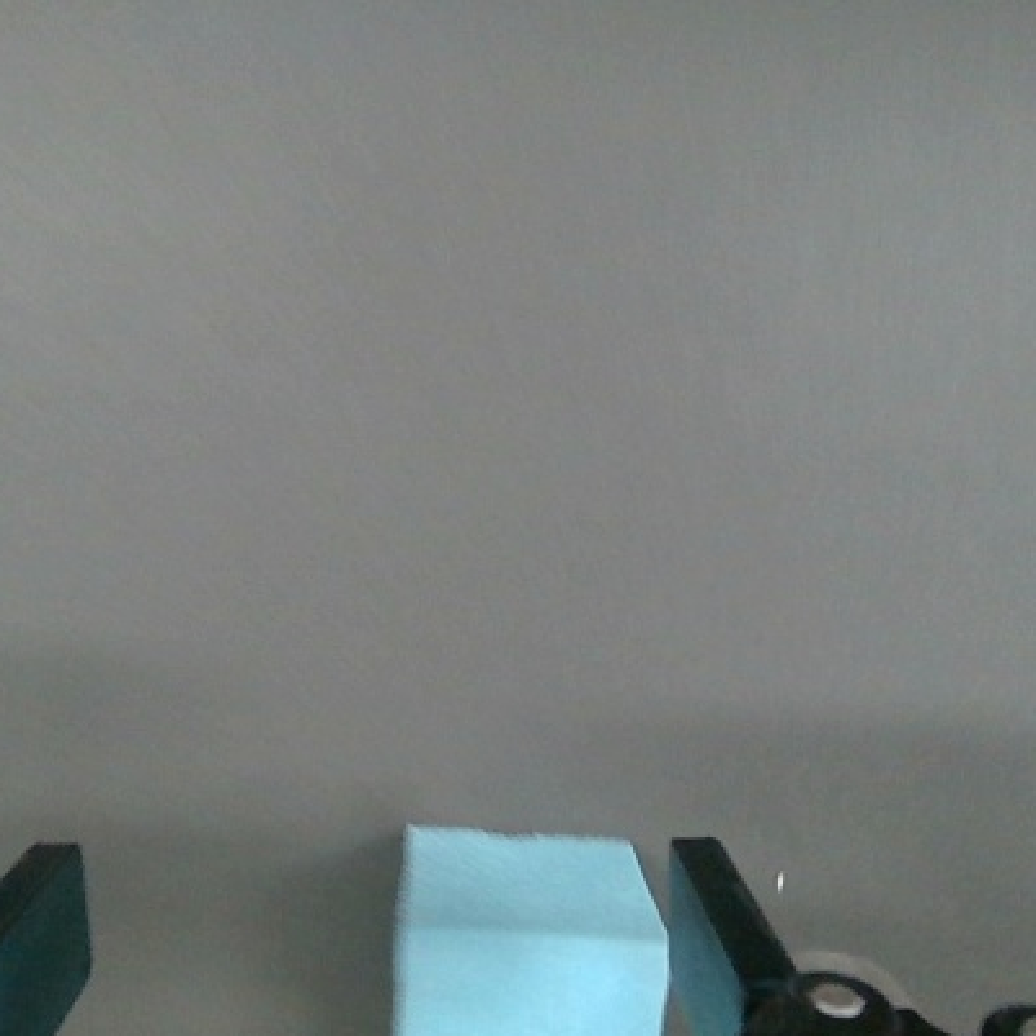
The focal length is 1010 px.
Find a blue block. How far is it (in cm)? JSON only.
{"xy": [520, 977], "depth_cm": 22.5}
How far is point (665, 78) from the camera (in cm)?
26.0
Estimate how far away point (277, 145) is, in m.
0.262
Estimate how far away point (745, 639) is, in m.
0.268
